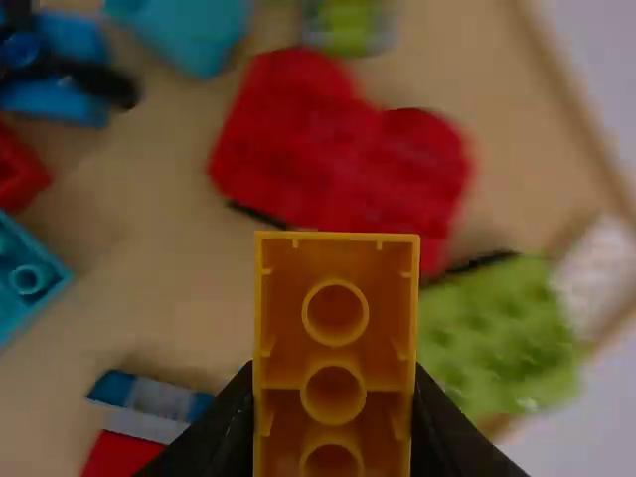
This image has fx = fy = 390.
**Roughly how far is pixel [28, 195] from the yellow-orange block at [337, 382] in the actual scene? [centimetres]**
Approximately 13.1 cm

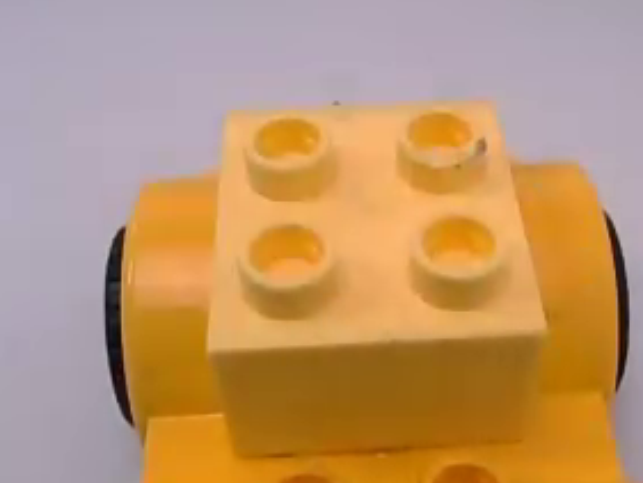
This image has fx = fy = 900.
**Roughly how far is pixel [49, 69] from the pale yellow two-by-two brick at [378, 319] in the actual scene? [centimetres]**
Approximately 12.2 cm

